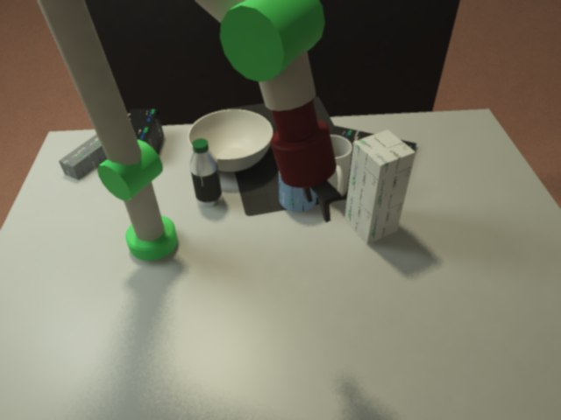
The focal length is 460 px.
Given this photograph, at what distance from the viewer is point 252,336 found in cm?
73.1

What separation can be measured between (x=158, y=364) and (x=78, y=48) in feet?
1.507

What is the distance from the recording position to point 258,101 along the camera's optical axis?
151.8 centimetres

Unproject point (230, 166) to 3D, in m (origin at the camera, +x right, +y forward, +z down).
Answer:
(-0.102, 0.957, -0.090)

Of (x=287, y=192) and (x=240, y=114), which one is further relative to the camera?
(x=240, y=114)

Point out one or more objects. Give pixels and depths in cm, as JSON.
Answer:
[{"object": "bottle", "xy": [205, 175], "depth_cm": 87.9}, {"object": "box", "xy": [378, 185], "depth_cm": 75.9}, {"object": "bowl", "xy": [233, 137], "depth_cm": 108.3}]

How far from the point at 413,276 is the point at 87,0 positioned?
1120 mm

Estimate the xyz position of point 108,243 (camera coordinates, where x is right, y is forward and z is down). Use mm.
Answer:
(-325, 875, 64)

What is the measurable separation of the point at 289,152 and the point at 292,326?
0.361m

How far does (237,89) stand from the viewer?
1.484m

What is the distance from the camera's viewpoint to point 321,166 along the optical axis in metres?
0.491

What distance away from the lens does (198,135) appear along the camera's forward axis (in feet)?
3.415

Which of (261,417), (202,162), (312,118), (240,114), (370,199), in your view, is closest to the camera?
(312,118)

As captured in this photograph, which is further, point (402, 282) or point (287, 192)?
point (287, 192)

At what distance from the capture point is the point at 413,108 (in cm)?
158.1

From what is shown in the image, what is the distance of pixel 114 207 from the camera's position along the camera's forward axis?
944 millimetres

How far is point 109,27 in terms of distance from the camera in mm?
1317

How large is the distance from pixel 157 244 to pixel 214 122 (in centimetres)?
36.4
